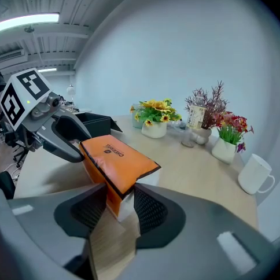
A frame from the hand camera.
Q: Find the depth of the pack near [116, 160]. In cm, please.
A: 12.3
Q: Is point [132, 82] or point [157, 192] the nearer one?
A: point [157, 192]
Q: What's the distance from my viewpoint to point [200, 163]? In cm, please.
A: 27.2
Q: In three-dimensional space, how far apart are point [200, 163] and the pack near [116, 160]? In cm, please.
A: 28.6
